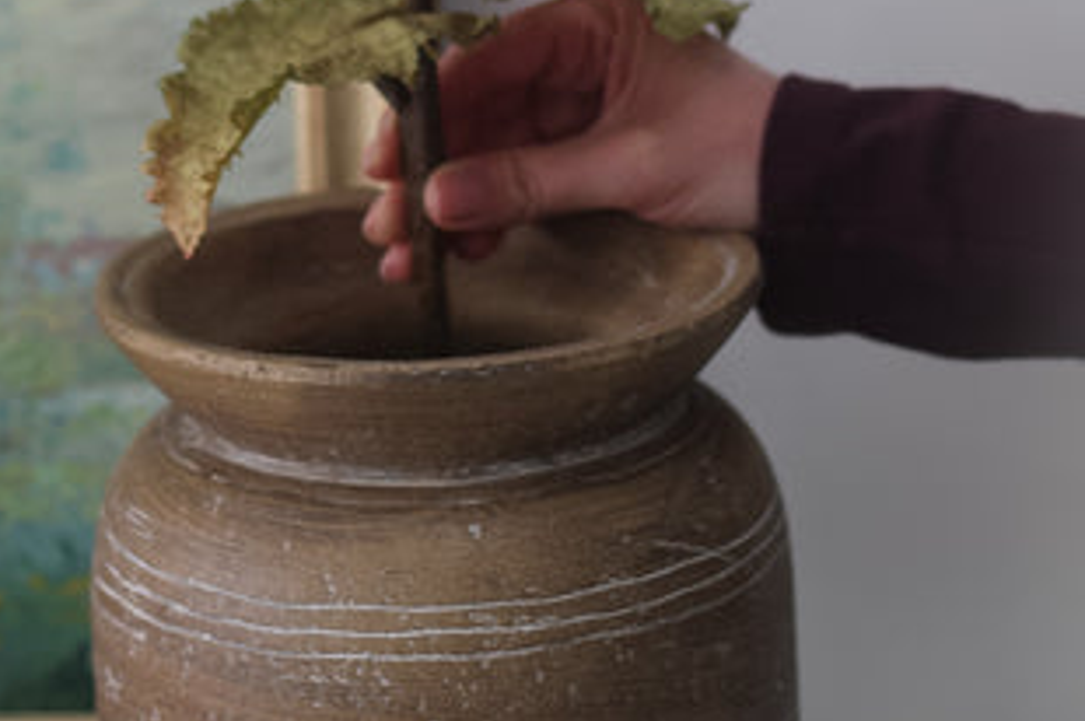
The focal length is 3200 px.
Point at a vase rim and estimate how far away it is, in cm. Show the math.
Location: (491, 299)
Edge pixels: (99, 313), (743, 313)
Apparent size = 743 - 99 = 644 px
Real size ~ 20.6 cm
Depth = focal length * real size / apparent size = 3200 * 20.6 / 644 = 102.4 cm
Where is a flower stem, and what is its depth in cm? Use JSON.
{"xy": [425, 148], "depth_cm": 101.5}
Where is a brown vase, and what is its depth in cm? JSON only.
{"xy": [446, 621], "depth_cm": 91.7}
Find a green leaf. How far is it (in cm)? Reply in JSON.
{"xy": [264, 71], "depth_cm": 95.8}
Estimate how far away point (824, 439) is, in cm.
122.7
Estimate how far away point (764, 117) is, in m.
1.08
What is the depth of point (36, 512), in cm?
121.3
